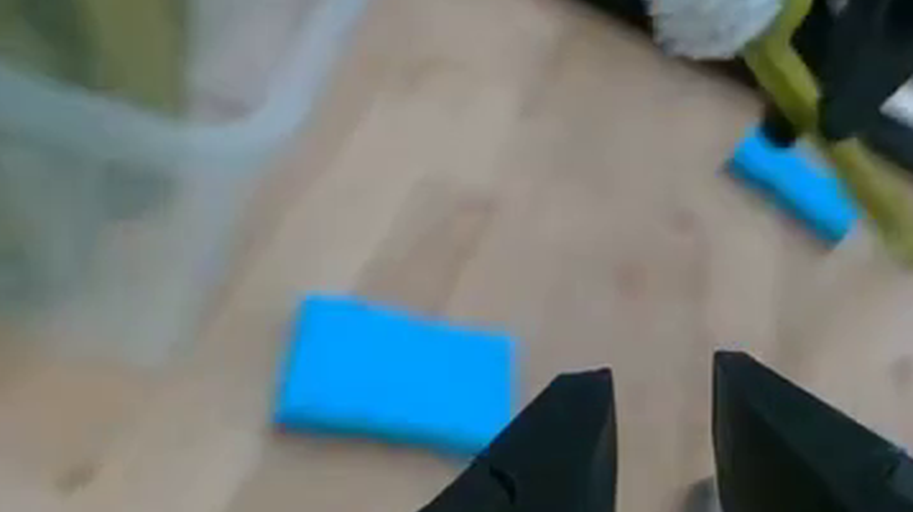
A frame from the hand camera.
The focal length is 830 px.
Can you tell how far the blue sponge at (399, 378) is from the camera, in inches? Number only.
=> 14.3
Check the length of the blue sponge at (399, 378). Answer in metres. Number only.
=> 0.099
